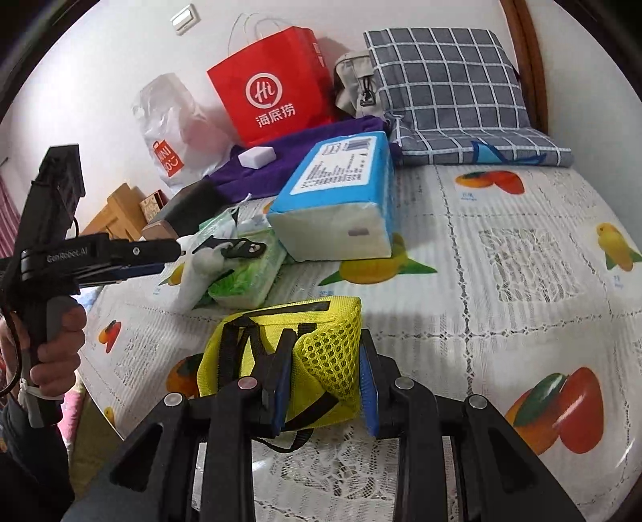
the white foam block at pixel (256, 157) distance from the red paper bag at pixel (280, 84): 17.2 cm
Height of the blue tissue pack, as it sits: 6.0 cm
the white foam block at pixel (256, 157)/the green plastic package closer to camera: the green plastic package
